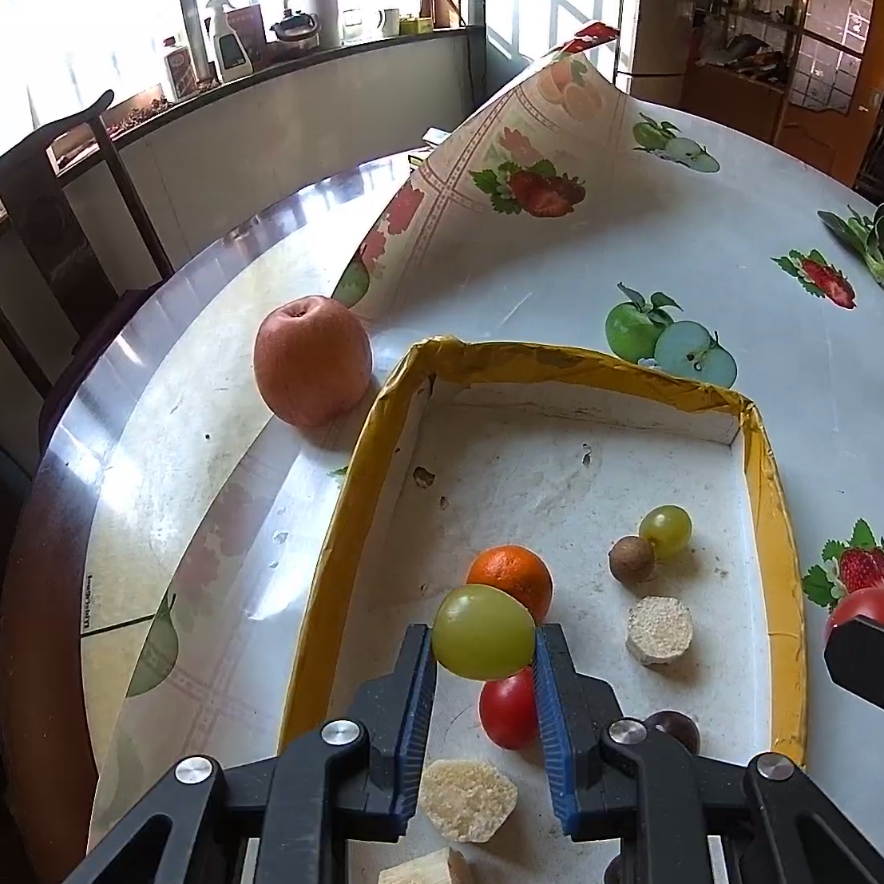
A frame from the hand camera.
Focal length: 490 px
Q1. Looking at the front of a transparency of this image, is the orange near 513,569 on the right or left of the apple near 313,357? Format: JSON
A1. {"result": "right"}

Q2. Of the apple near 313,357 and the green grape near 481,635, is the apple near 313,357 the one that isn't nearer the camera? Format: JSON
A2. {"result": "yes"}

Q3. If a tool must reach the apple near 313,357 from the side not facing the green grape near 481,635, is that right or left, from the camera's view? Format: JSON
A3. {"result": "left"}

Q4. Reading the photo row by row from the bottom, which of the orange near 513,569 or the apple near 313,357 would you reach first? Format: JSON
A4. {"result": "the orange"}

